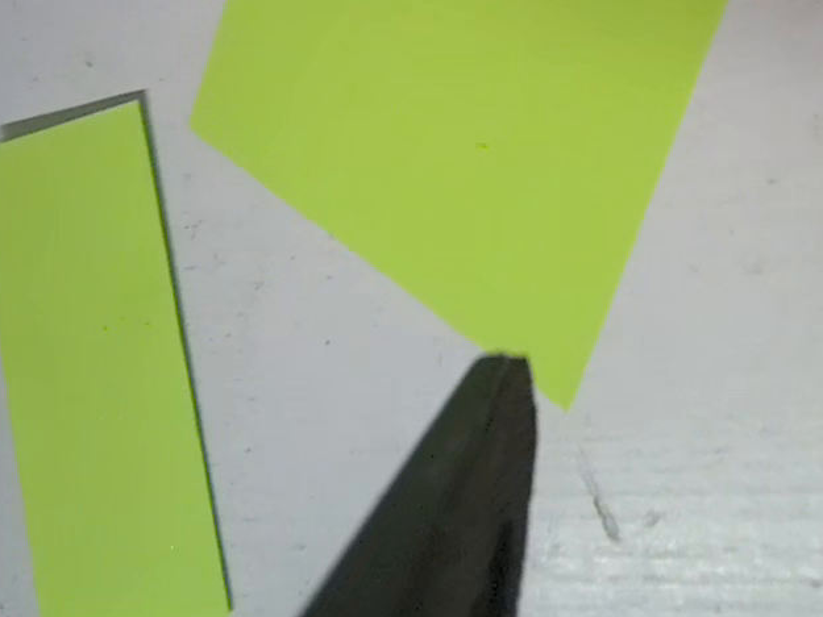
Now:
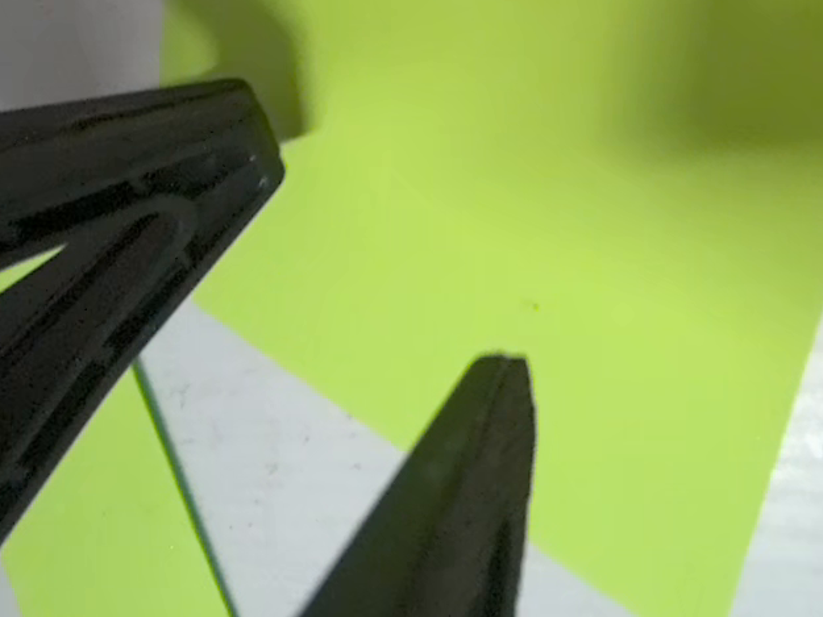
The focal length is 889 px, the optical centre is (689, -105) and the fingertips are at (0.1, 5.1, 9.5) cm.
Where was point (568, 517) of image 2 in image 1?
[468, 297]
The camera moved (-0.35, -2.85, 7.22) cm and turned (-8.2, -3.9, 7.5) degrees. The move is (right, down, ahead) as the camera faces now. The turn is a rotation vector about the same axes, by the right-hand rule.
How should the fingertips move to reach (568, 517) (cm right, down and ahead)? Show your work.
Same point in image 1: (468, 297)
Lens distortion: small
Corrected for the turn = (468, 297) rotated by (8.2, 3.9, -7.5) degrees = (584, 168)
Disparity in y = 168 − 517 = -349 px
Pixels from centre = 168 − (-105) = 273 px
Depth = (focal length × move down − pixels from centre × move ahead) ÷ disparity = (889 × (-2.85) − 273 × 7.22) ÷ (-349) = (-2533.65 − 1971.06) ÷ (-349) = -4504.71 ÷ (-349) = 12.9 cm
Right of the camera ≈ -1.8 cm
Down from the camera ≈ 8.5 cm
From the fingertips = (right, down, depth) − fingertips = (-1.8, 8.5, 12.9) − (0.1, 5.1, 9.5) = (-1.9, 3.4, 3.4) cm
Would the fingertips close on that exact spot? no
